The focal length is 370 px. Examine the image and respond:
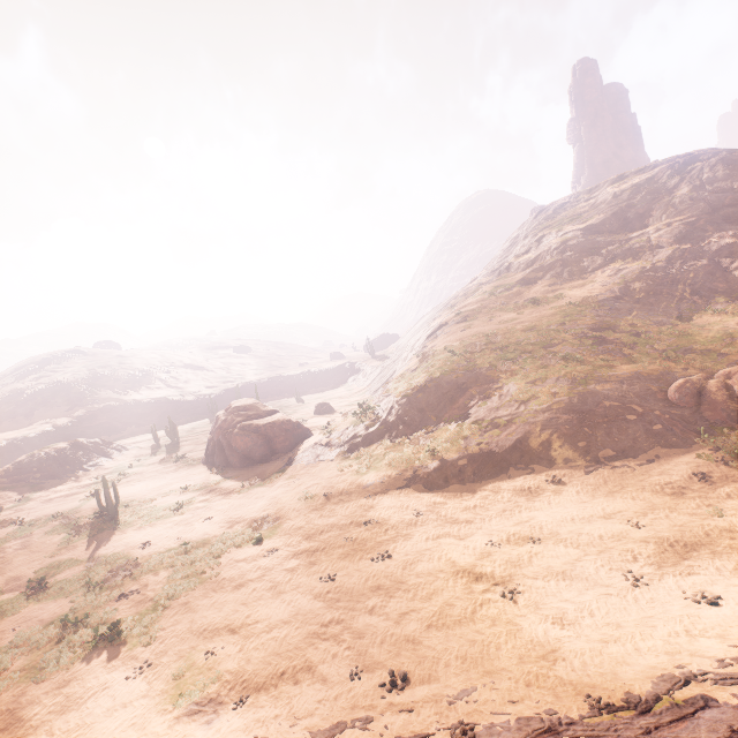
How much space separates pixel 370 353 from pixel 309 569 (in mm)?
57143

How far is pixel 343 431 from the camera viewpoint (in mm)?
26266

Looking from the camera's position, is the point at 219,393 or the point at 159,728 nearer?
the point at 159,728

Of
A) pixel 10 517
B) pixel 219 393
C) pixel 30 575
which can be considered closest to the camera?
pixel 30 575

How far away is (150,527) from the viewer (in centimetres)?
2177

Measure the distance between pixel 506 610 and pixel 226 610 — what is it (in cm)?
954

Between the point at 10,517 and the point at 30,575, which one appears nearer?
the point at 30,575

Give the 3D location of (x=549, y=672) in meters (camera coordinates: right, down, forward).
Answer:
(4.09, 6.89, 8.37)

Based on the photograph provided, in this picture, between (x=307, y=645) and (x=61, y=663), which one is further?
(x=61, y=663)

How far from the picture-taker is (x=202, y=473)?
31.1 meters

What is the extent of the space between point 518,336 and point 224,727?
27.6m

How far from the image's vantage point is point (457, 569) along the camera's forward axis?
12.9 m

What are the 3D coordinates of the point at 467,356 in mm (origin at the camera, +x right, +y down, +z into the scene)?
(7414, -911, 27750)

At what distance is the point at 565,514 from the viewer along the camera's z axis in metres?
14.9

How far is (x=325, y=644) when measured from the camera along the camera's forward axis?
10805mm

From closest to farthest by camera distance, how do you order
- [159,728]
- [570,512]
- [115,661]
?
[159,728], [115,661], [570,512]

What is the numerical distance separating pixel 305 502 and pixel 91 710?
11.0m

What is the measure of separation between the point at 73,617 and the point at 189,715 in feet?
29.0

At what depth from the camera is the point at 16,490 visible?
35781mm

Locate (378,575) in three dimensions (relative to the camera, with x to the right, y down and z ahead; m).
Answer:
(0.36, 7.50, 13.38)

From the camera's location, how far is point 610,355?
79.2 ft

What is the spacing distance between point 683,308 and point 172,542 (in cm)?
3983

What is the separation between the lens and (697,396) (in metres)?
18.8
